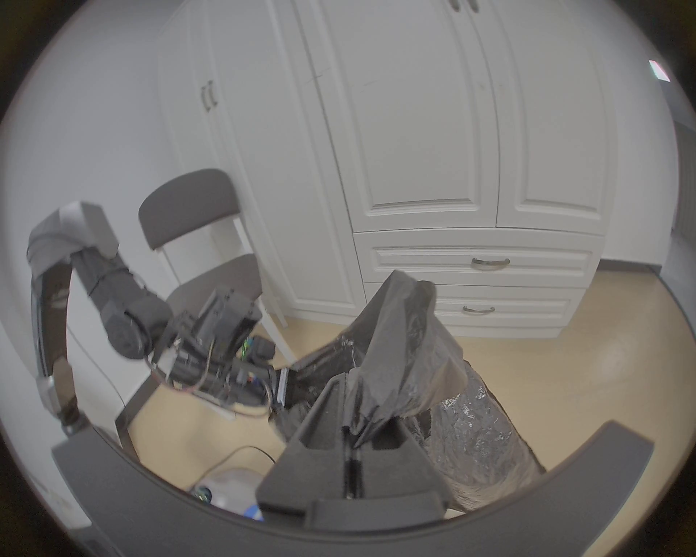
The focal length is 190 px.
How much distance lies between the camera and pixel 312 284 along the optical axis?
2.476 ft

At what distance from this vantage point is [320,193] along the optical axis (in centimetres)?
51.3

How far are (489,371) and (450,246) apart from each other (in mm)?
453

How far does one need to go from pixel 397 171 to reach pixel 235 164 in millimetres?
551

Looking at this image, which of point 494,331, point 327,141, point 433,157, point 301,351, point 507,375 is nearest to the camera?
point 433,157

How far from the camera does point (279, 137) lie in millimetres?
443

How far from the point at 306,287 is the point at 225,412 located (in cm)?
58.2

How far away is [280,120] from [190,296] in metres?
0.58

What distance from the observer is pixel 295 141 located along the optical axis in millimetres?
441

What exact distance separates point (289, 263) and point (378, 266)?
1.183ft

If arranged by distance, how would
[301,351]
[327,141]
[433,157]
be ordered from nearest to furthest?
1. [433,157]
2. [327,141]
3. [301,351]

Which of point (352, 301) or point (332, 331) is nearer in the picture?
point (352, 301)

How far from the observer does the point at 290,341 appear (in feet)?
2.77

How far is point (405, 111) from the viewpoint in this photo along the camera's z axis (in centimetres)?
32.3

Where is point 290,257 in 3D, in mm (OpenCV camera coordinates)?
(-219, -83, 707)

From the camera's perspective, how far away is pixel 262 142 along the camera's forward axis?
1.523 ft

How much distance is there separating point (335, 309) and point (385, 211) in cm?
46.8

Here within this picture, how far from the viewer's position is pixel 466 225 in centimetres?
42.6

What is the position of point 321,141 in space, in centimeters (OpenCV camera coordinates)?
(-6.8, -35.9, 42.1)

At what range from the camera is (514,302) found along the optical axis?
48.3 cm

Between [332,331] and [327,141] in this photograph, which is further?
[332,331]

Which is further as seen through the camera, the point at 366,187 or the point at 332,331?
the point at 332,331

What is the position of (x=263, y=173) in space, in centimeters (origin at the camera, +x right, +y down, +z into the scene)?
(-27.1, -34.1, 52.8)
